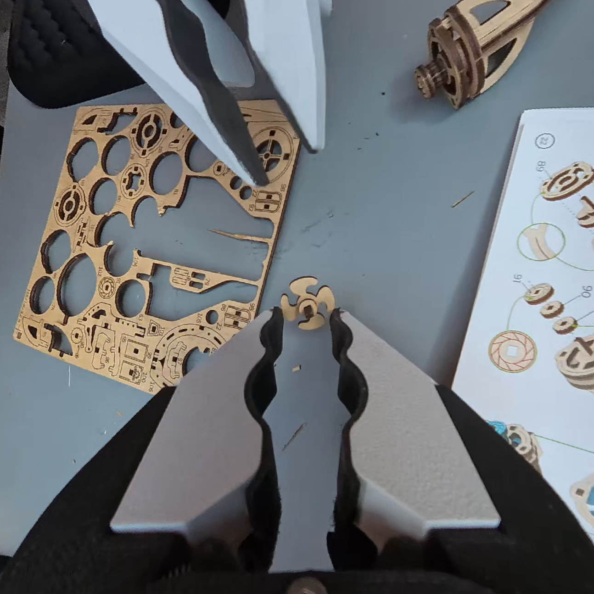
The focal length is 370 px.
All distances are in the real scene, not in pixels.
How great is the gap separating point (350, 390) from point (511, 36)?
0.149 m

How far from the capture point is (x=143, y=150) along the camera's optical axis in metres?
0.244

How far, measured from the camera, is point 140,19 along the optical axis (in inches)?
4.58

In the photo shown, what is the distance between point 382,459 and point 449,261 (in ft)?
0.350

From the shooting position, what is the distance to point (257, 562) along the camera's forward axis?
15.9 centimetres

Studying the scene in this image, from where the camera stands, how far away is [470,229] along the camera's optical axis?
15.4cm

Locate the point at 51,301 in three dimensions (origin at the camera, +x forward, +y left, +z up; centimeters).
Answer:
(26.2, 16.7, -0.7)

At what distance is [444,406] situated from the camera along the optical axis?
84 millimetres

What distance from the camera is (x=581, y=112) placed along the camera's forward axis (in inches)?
5.67

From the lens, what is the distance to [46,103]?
0.977 ft

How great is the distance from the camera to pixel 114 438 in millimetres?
78

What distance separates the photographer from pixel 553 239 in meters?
0.133

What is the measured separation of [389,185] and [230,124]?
0.275 ft

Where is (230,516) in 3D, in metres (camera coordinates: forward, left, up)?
(0.063, 0.012, -0.041)

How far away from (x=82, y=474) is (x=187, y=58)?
0.364 ft

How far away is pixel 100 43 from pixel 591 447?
32.6 cm

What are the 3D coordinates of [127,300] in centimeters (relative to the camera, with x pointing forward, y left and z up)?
(23.0, 10.2, -0.5)
